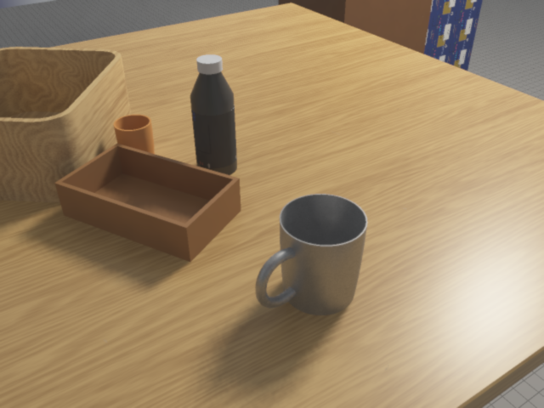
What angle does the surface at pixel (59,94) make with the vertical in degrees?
0

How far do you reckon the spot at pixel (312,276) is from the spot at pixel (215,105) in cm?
27

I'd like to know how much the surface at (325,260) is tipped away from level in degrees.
89

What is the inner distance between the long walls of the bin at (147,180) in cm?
9

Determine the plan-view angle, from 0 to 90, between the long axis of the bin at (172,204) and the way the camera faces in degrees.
62

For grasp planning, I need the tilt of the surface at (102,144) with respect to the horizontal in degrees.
90

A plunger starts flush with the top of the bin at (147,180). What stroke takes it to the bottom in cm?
4

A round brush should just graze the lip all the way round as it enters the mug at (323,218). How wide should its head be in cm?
8

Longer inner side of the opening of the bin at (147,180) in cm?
17

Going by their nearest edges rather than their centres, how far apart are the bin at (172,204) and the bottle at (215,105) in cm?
4

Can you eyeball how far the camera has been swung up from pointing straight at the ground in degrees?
55

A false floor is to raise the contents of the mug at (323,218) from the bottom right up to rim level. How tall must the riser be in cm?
8

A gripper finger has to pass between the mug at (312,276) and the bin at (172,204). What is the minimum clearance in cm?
10

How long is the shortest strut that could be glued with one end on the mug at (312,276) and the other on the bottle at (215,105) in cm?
20

